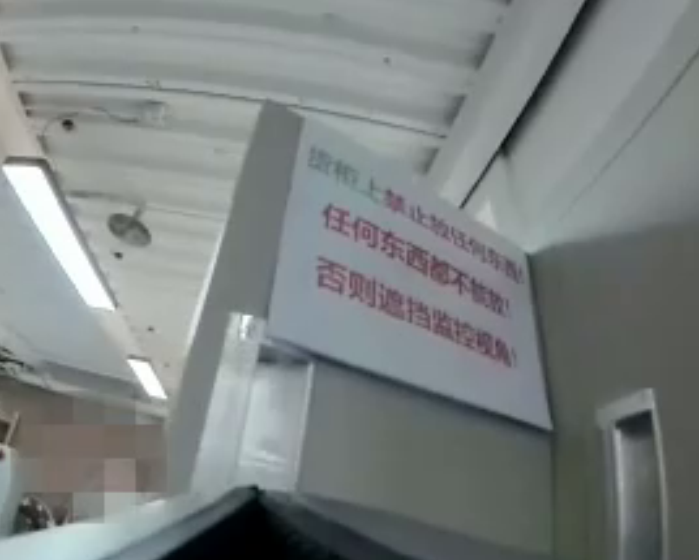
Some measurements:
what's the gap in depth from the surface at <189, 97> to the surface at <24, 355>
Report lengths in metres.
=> 2.3 meters
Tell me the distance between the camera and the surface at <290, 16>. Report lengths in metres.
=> 1.1 meters
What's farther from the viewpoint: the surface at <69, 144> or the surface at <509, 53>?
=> the surface at <69, 144>
